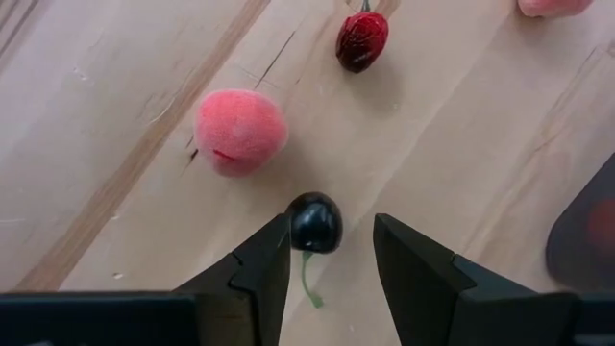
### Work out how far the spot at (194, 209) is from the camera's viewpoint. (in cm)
13.1

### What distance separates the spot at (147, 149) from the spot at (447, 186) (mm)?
135

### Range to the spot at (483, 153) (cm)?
15.0

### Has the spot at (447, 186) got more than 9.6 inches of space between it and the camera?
nope

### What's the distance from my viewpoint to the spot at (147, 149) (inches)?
5.0

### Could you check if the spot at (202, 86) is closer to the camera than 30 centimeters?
yep

